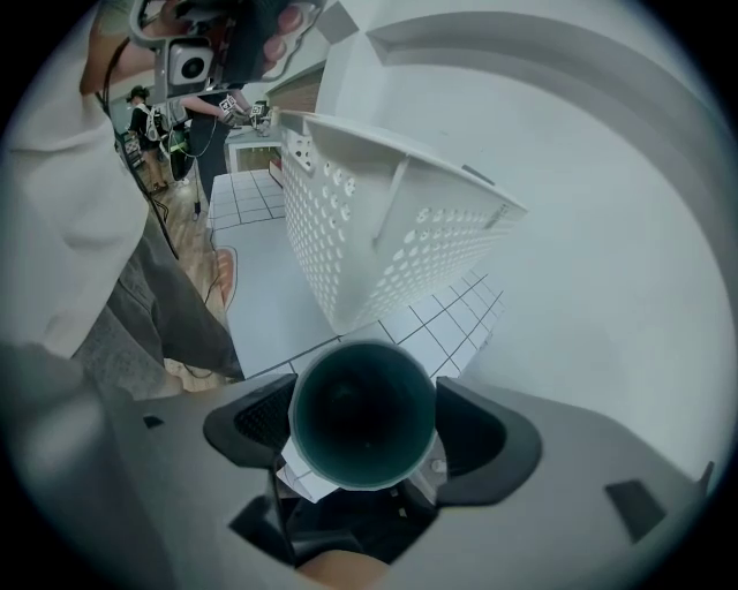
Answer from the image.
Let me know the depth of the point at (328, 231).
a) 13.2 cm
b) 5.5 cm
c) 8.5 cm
a
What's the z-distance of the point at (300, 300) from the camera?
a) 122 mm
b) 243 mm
b
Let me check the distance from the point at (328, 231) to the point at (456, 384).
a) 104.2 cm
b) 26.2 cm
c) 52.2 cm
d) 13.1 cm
d
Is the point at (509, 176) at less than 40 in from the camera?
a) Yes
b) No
a
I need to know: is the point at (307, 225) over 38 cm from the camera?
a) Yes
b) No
b
